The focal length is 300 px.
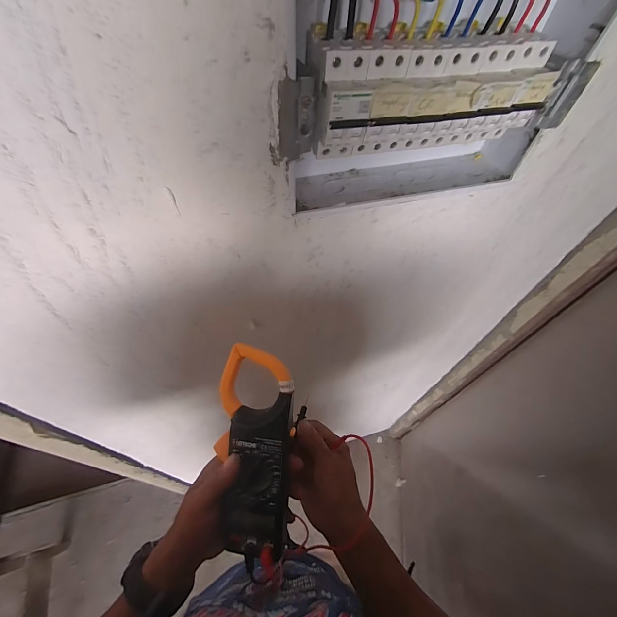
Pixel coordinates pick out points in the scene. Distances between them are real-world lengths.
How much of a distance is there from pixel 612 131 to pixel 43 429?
92.1 centimetres

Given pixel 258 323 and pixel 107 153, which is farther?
pixel 258 323

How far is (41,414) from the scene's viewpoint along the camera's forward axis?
48.8cm

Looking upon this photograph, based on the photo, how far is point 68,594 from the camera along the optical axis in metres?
1.203

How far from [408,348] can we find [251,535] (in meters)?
0.530

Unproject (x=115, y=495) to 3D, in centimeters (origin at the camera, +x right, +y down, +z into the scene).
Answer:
(-85.9, 83.2, 134.4)

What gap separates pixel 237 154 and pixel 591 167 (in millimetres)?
450

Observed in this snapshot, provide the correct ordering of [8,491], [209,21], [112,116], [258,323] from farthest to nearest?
[8,491]
[258,323]
[112,116]
[209,21]

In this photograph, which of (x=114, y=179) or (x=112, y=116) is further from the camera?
(x=114, y=179)

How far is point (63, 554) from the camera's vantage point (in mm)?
1238

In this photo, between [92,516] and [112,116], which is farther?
[92,516]

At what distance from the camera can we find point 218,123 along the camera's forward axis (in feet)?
0.763

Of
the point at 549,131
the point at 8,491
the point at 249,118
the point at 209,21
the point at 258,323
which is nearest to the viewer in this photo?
the point at 209,21

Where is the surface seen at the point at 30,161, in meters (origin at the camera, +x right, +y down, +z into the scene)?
(-0.197, -0.104, 0.214)

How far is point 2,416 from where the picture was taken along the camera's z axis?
45.0 centimetres

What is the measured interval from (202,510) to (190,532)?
27 mm

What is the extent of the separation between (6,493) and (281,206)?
183.1 cm

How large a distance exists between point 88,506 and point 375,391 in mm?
1365

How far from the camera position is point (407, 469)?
137.0cm

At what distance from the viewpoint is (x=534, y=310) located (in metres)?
0.674

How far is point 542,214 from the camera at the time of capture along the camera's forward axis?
0.453m

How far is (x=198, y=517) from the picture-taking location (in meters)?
0.313

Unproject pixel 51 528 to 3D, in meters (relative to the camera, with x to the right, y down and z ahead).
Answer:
(-1.193, 1.020, 1.397)
